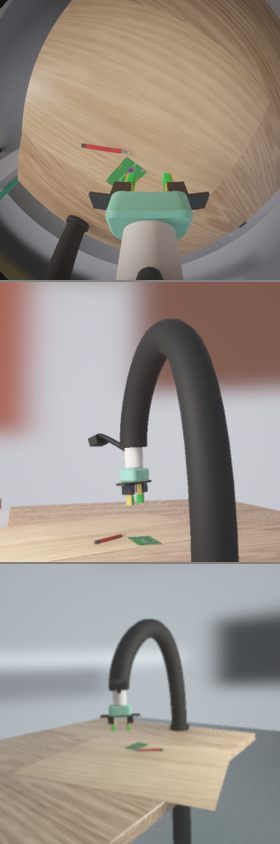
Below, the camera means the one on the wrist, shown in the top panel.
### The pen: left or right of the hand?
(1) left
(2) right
(1) left

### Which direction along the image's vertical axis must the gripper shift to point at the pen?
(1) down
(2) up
(2) up

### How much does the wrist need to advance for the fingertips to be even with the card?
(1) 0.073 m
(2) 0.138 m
(1) 0.073 m

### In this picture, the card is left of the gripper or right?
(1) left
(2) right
(1) left

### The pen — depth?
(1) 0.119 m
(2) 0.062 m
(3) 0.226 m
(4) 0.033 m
(3) 0.226 m

